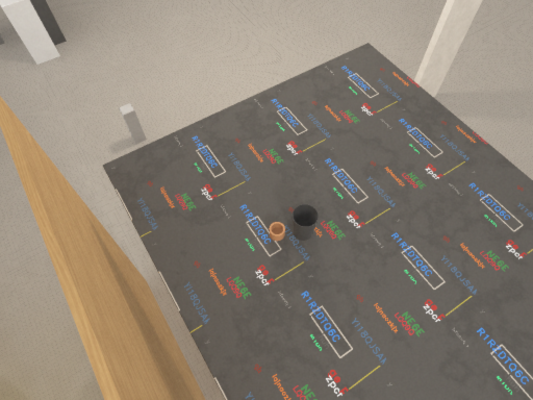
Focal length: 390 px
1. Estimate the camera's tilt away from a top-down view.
about 31°
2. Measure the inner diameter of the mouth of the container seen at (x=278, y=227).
about 3cm
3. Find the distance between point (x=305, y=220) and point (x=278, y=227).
about 8cm
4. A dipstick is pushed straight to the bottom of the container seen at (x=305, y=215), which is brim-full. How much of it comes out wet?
about 8cm
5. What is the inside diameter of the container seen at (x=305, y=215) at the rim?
about 7cm
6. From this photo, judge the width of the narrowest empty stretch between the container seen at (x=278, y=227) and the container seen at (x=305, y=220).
about 2cm
